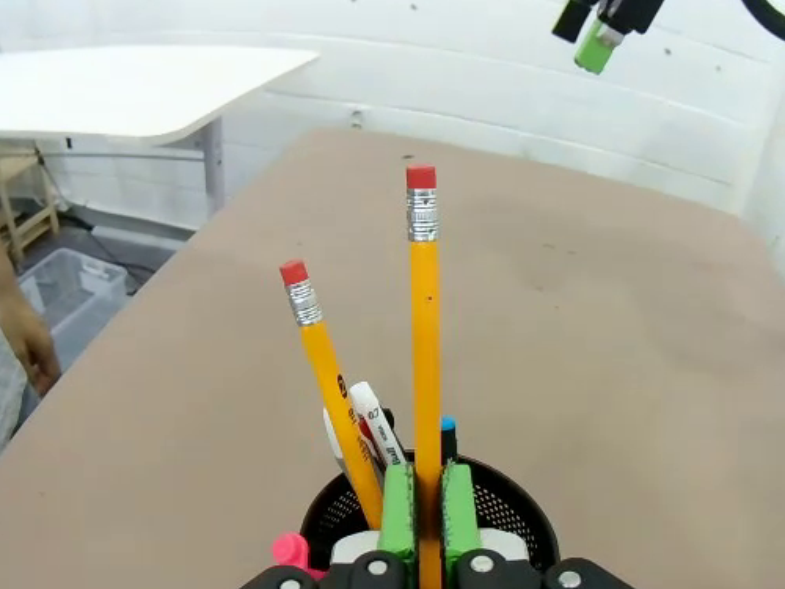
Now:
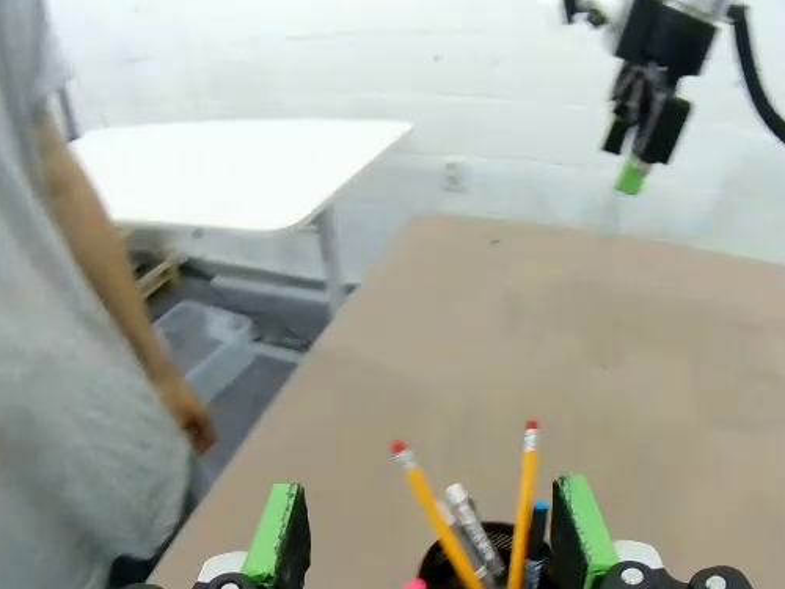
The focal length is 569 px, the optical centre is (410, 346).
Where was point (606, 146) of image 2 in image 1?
[555, 30]
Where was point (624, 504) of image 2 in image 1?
[582, 449]
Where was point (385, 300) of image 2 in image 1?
[273, 205]
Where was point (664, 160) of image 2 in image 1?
[641, 26]
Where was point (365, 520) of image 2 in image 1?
[229, 461]
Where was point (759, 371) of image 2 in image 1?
[718, 309]
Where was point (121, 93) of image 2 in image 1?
[20, 24]
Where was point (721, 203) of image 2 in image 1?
[638, 172]
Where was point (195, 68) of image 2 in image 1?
out of view
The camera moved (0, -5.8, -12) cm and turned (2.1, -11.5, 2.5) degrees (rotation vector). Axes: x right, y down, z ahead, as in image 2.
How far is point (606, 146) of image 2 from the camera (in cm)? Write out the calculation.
Same point in image 1: (555, 30)
Lens distortion: too large to triangulate
Estimated depth ≈ 50.6 cm
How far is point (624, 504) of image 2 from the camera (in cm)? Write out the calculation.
Same point in image 1: (582, 449)
Lens distortion: too large to triangulate
Estimated depth ≈ 42.0 cm
